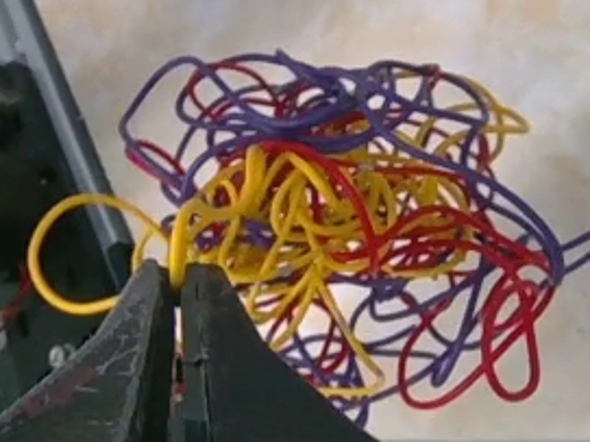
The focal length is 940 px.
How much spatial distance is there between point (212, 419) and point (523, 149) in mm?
279

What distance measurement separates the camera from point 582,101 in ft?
1.10

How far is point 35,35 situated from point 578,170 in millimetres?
338

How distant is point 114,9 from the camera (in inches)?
19.94

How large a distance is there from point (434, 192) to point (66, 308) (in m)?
0.28

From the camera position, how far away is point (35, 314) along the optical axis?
46.9 cm

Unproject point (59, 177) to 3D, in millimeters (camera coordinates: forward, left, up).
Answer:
(488, 124, 23)

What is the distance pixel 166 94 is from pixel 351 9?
4.32 inches

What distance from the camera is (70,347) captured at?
45.3 centimetres

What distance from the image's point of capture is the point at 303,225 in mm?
187

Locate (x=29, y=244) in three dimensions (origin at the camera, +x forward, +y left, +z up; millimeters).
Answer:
(469, 135, -12)

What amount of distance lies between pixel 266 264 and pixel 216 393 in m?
0.10

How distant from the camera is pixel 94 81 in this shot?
1.649ft

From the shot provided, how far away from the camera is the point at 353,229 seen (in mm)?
191

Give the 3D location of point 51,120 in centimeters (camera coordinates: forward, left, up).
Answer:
(51.2, 13.6, 5.6)

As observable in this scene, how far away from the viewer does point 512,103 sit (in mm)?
352

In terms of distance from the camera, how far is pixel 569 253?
1.078ft
